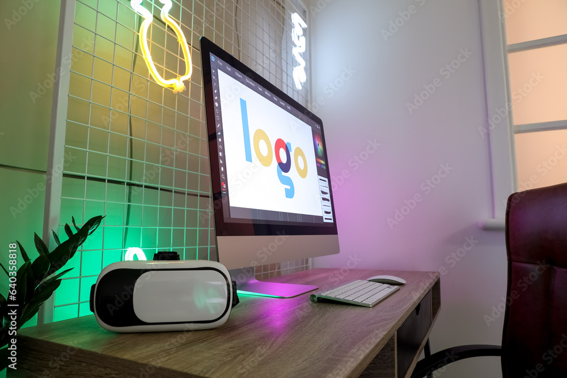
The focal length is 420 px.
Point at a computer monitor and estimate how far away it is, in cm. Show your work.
Position in the image: (264, 175)
Endpoints: (203, 37), (293, 295)
Apparent span = √((293 - 203)² + (295 - 37)²) = 273 px
True span ≈ 59.5 cm
Distance from the camera = focal length · true span / apparent span = 420 · 59.5 / 273 = 91.5 cm
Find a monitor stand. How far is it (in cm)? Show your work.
Position in the image: (265, 287)
Endpoints: (232, 279), (318, 288)
Apparent span = √((318 - 232)² + (288 - 279)²) = 86 px
True span ≈ 19.3 cm
Distance from the camera = focal length · true span / apparent span = 420 · 19.3 / 86 = 94.3 cm
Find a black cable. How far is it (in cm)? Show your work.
Position in the image: (130, 131)
Endpoints: (125, 246), (135, 15)
Apparent span = √((135 - 125)² + (246 - 15)²) = 231 px
True span ≈ 51.1 cm
Distance from the camera = focal length · true span / apparent span = 420 · 51.1 / 231 = 92.9 cm
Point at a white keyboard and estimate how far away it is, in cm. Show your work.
Position in the image: (358, 293)
Endpoints: (309, 296), (398, 289)
Apparent span = √((398 - 309)² + (296 - 289)²) = 89 px
True span ≈ 17.7 cm
Distance from the camera = focal length · true span / apparent span = 420 · 17.7 / 89 = 83.5 cm
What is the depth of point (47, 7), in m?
0.810
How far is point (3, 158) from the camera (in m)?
0.732
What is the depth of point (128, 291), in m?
0.574
